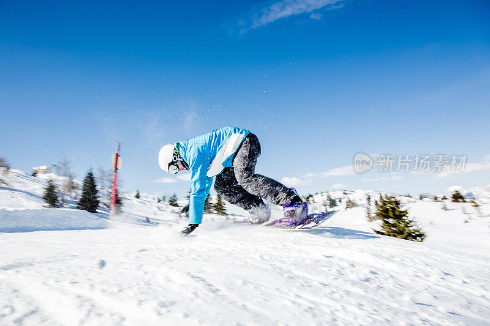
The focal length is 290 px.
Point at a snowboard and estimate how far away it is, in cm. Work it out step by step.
Location: (304, 224)
Edges: (262, 225), (337, 211)
Size in the image = √((337 − 262)² + (225 − 211)²) = 76 px
True size ≈ 72.1 cm
Depth = focal length × true size ÷ size in the image = 290 × 72.1 ÷ 76 = 275.1 cm
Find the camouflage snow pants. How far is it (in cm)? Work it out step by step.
Location: (250, 181)
Edges: (233, 162), (276, 204)
Size in the image = √((276 − 233)² + (204 − 162)²) = 60 px
True size ≈ 57.3 cm
Depth = focal length × true size ÷ size in the image = 290 × 57.3 ÷ 60 = 276.9 cm
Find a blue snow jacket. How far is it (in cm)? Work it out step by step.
Location: (207, 162)
Edges: (189, 222), (225, 126)
Size in the image = √((225 − 189)² + (222 − 126)²) = 103 px
True size ≈ 96.4 cm
Depth = focal length × true size ÷ size in the image = 290 × 96.4 ÷ 103 = 271.4 cm
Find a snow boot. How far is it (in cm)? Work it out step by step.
Location: (296, 210)
Edges: (295, 189), (295, 222)
Size in the image = 222 − 189 = 33 px
True size ≈ 31.4 cm
Depth = focal length × true size ÷ size in the image = 290 × 31.4 ÷ 33 = 275.9 cm
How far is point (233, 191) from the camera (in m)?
3.186
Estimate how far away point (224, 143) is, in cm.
280.3
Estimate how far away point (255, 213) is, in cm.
320.1
